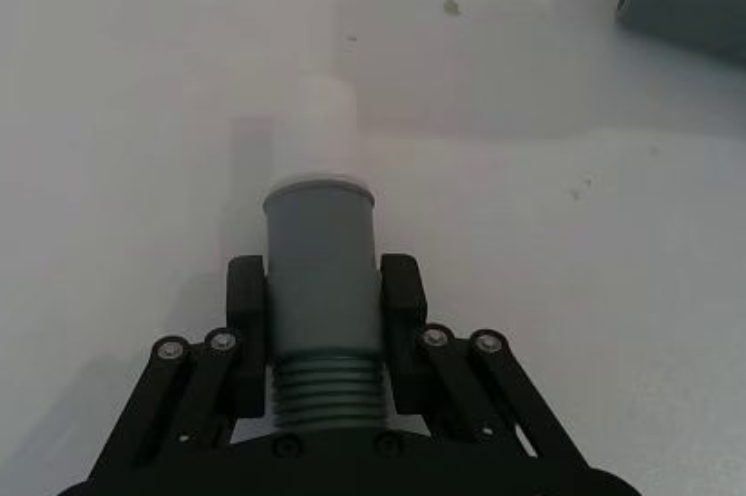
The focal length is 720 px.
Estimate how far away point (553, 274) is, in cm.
17.0
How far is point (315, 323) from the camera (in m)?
0.15
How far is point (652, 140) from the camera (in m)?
0.18
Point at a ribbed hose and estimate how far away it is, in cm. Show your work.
Location: (325, 391)
Endpoints: (276, 392), (383, 388)
Size in the image = sqrt((383 - 276)^2 + (392 - 388)^2) = 107 px
Actual size ≈ 2.2 cm
Distance = focal length * actual size / size in the image = 720 * 2.2 / 107 = 14.8 cm
